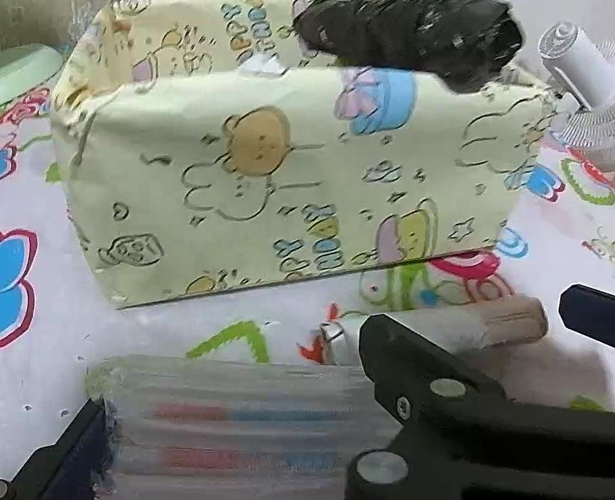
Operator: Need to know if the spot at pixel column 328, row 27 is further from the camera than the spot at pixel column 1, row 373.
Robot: yes
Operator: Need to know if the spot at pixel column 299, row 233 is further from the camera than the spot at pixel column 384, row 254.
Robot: no
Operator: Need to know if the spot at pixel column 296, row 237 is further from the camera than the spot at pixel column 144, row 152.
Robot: yes
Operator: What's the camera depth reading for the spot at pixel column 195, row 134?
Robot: 0.114 m
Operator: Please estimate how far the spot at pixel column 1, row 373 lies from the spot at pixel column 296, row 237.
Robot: 0.137 m
